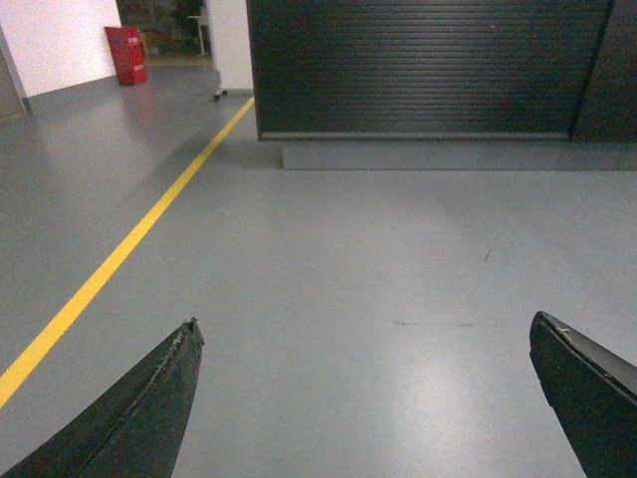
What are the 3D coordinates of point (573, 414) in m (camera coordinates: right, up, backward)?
(0.052, -0.035, -0.083)

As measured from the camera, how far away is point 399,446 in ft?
2.267

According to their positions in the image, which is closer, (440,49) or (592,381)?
(592,381)

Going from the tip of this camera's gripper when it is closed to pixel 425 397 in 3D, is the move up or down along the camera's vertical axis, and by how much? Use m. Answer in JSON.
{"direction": "down", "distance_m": 0.268}

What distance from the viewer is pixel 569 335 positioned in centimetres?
8.5

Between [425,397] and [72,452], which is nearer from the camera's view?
[72,452]

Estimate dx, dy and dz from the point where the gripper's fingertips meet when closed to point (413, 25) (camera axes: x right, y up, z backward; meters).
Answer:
(0.322, 0.885, -1.442)

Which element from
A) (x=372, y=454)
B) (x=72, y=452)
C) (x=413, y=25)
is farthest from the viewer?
(x=413, y=25)

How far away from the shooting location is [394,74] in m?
1.606

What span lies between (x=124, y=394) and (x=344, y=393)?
2.486 ft

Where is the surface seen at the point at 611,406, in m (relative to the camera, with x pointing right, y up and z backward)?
(0.052, -0.029, -0.073)

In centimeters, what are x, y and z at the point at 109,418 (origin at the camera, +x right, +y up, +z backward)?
(-3.7, -2.9, -6.8)

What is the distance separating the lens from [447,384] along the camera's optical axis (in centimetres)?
79.4

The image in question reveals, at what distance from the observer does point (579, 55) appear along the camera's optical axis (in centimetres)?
157.2

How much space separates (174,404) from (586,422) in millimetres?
85

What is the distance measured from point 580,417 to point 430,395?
75.1 centimetres

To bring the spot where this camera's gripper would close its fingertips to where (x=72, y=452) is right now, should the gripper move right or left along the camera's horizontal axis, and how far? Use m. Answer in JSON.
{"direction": "left", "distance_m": 0.049}

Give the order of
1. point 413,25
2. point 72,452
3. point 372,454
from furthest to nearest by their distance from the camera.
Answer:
point 413,25 → point 372,454 → point 72,452

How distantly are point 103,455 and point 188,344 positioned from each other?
0.030m

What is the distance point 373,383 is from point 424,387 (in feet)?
0.327

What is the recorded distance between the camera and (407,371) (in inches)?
32.31

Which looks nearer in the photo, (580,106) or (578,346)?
(578,346)

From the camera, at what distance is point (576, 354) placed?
0.265ft

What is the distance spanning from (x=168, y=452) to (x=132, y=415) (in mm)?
18

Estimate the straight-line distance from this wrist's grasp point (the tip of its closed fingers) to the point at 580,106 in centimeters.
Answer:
195.2

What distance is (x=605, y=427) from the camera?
7.5 centimetres

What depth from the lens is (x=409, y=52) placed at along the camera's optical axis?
1578 mm
